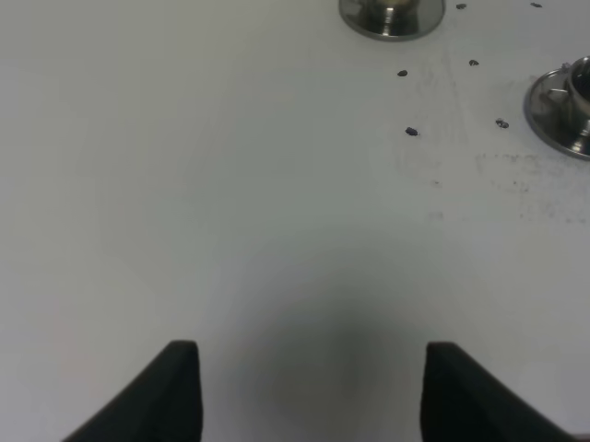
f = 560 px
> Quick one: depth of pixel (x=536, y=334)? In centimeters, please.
33.8 centimeters
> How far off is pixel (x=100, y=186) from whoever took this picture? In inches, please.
15.0 inches
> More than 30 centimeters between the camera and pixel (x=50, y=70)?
yes
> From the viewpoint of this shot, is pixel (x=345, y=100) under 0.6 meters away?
yes
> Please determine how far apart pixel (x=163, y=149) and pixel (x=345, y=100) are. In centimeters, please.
14.2 centimeters
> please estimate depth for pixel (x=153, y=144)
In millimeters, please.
401 millimeters
